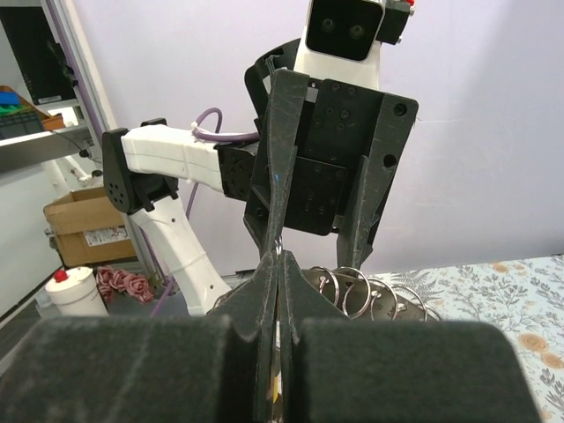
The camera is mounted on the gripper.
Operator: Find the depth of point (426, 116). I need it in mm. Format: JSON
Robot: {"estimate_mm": 728}
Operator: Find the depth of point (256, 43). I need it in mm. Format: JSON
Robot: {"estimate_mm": 670}
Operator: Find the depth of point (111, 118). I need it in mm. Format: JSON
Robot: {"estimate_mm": 741}
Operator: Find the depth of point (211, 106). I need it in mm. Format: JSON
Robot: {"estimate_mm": 725}
